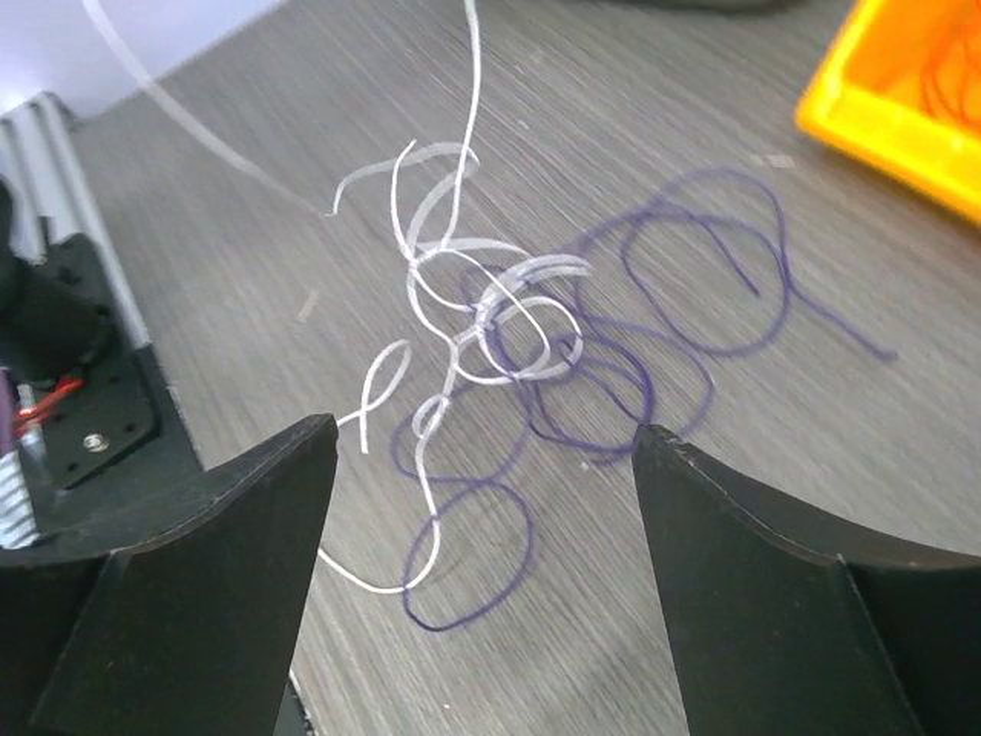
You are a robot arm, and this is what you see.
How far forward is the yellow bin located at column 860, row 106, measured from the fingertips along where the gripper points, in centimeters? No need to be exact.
Approximately 21 centimeters.
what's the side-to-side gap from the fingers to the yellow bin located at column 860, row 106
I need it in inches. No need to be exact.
Right by 7 inches.
